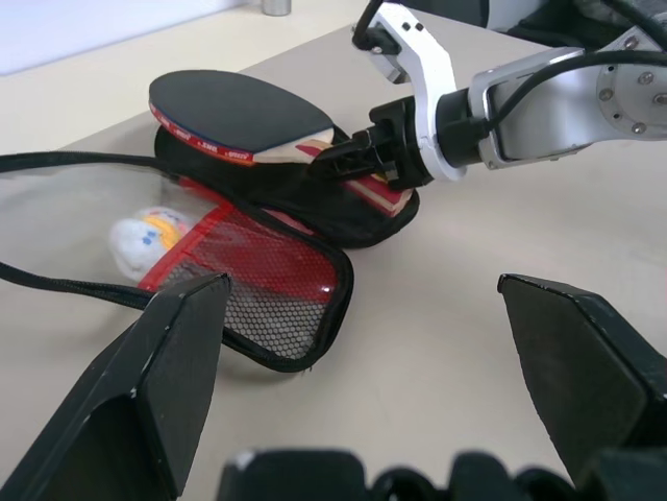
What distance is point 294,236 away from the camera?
297mm

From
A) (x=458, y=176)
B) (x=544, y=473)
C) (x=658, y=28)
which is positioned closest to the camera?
(x=544, y=473)

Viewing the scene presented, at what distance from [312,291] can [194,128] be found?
148 millimetres

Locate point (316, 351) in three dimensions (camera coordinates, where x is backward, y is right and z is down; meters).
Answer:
(-0.240, -0.010, 0.058)

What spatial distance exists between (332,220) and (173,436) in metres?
0.253

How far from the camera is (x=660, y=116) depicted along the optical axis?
193 mm

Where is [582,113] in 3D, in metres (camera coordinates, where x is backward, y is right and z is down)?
(-0.209, 0.129, -0.072)

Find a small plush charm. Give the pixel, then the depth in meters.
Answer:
[146,235], 0.259 meters

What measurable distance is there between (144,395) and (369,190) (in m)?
0.269

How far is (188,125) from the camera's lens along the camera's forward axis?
0.978 feet

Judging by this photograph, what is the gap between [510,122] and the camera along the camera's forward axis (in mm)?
226

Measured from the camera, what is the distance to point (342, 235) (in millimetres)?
305

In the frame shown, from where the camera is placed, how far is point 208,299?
8.8 cm

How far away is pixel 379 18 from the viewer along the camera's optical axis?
0.762 ft

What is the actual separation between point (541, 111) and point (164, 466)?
231mm

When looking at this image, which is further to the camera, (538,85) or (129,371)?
(538,85)

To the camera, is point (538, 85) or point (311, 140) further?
point (311, 140)

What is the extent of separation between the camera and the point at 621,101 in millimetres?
198
